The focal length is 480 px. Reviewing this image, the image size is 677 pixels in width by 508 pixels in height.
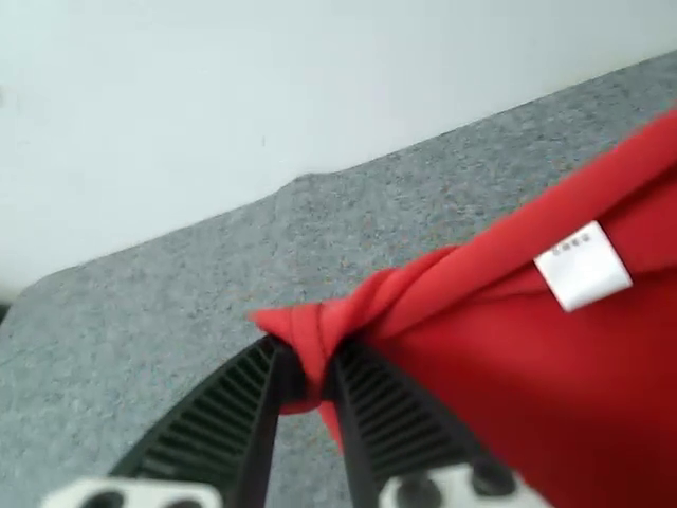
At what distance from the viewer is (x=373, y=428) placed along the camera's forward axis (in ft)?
0.305

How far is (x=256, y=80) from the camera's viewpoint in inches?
14.78

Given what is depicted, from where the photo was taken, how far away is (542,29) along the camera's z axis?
35.0 cm

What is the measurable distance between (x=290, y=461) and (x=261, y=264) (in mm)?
172

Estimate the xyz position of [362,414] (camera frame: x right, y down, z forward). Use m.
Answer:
(0.005, 0.033, 0.098)

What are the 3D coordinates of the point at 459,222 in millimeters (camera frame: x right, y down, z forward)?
(88, -23, 342)

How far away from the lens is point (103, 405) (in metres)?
0.373

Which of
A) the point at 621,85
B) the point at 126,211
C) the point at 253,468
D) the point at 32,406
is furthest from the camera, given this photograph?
the point at 126,211

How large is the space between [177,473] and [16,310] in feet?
1.825

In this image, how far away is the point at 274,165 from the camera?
0.435 m

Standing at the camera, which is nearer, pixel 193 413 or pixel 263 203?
pixel 193 413

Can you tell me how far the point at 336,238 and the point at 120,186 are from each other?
0.723 ft

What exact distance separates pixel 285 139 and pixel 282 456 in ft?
0.842

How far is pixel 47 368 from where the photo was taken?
0.435 metres

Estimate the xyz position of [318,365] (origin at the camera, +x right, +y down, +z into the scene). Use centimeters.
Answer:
(-0.4, 2.9, 12.3)

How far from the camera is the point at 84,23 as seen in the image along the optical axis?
34.0cm

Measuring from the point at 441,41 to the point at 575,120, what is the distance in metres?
0.116

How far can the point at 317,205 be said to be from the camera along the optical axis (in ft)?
1.368

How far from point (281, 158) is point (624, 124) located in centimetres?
26.8

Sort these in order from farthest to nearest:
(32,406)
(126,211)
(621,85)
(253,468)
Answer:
(126,211) > (32,406) > (621,85) > (253,468)

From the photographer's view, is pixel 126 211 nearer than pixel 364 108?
No

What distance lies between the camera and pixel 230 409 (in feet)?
0.318

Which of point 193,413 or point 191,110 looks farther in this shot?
point 191,110
